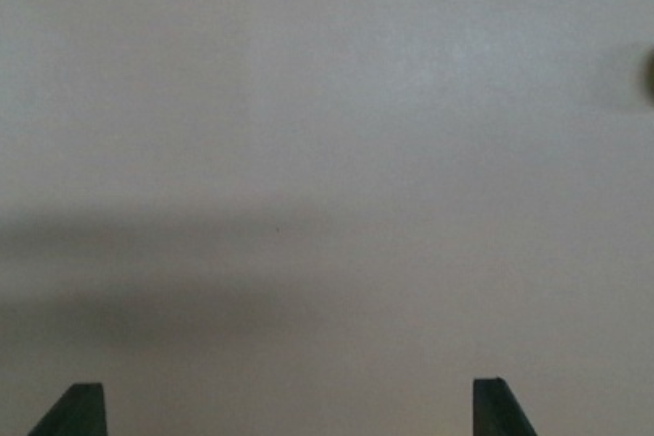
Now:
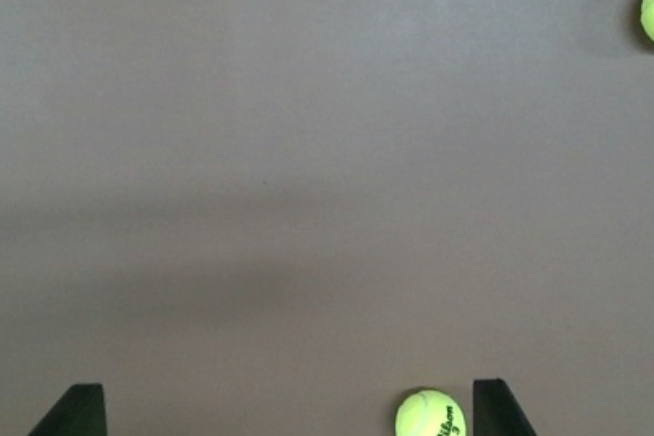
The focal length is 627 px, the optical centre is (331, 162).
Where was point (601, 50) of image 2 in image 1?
[617, 106]
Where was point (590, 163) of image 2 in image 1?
[605, 218]
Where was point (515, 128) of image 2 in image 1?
[531, 181]
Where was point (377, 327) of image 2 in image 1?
[387, 378]
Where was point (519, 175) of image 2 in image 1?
[533, 228]
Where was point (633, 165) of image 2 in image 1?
[649, 221]
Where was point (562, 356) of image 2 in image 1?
[575, 413]
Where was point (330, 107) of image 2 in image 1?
[345, 155]
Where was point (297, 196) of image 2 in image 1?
[310, 243]
